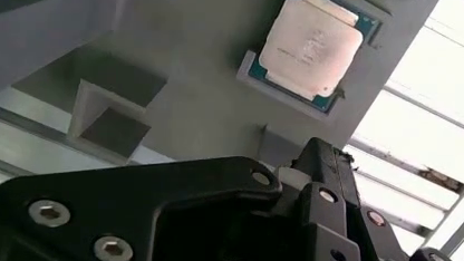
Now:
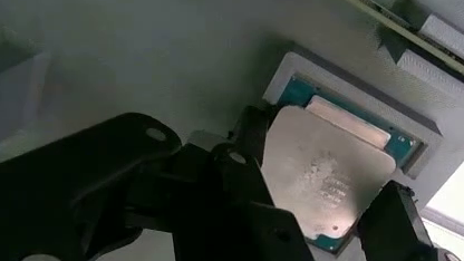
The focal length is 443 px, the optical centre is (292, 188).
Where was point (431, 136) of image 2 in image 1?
[385, 16]
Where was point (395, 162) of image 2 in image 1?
[363, 36]
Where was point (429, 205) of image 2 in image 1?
[393, 82]
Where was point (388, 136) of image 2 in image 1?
[357, 17]
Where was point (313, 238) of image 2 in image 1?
[311, 99]
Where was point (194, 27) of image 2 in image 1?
out of view
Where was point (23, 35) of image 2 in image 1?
out of view
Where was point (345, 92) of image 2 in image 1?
out of view
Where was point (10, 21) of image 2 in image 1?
out of view
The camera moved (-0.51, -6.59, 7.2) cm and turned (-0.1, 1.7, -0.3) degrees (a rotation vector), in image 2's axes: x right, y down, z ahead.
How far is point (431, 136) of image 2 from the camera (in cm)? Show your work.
Same point in image 1: (385, 16)
Lens distortion: small
Corrected for the turn = (385, 16) rotated by (0.1, -1.7, 0.3) degrees = (372, 17)
Shift in y = 17 - 136 = -119 px
Pixels from centre = 17 - 188 = -171 px
Depth = (focal length * move down - pixels from centre * move ahead) / shift = (443 * (-6.59) - (-171) * 7.2) / (-119) = (-2919.37 - (-1231.2)) / (-119) = -1688.17 / (-119) = 14.2 cm
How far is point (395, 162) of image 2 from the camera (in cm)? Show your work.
Same point in image 1: (363, 36)
Lens distortion: small
Corrected for the turn = (363, 36) rotated by (0.1, -1.7, 0.3) degrees = (350, 36)
Shift in y = 36 - 162 = -126 px
Pixels from centre = 36 - 188 = -152 px
Depth = (focal length * move down - pixels from centre * move ahead) / shift = (443 * (-6.59) - (-152) * 7.2) / (-126) = (-2919.37 - (-1094.4)) / (-126) = -1824.97 / (-126) = 14.5 cm
